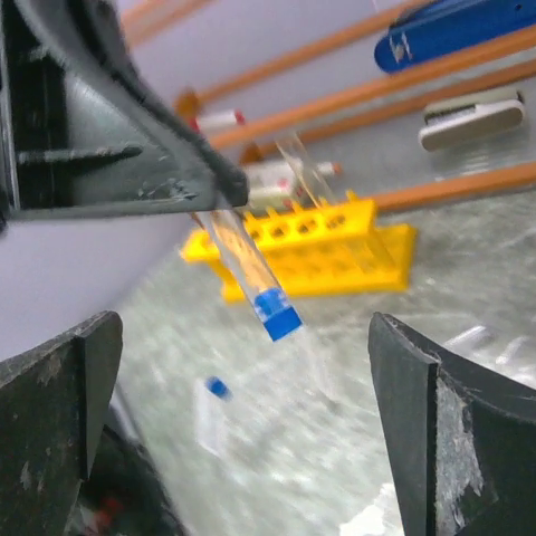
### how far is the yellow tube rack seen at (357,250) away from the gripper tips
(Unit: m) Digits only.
0.333

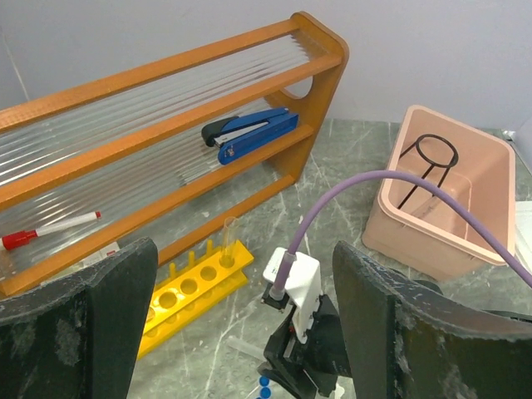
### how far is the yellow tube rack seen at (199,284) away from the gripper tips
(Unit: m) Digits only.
0.353

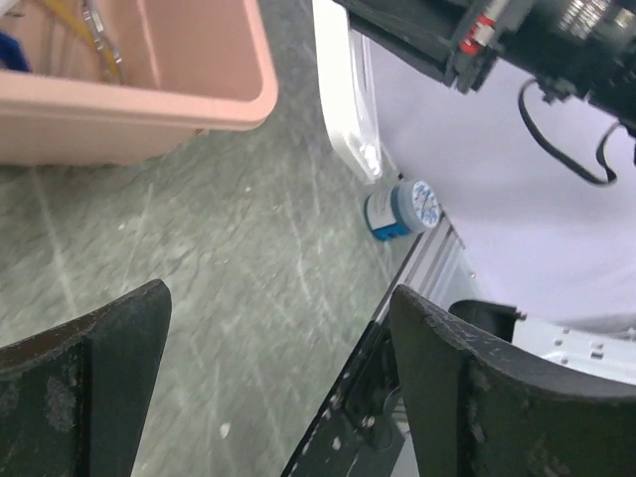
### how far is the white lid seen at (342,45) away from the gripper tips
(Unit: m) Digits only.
0.166

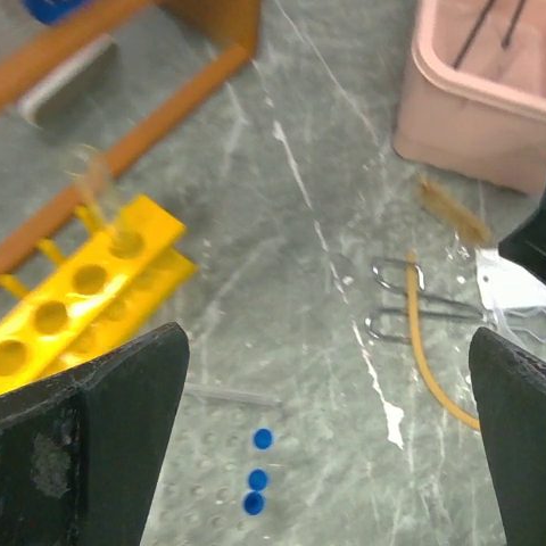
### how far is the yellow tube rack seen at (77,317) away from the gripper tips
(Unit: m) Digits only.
0.223

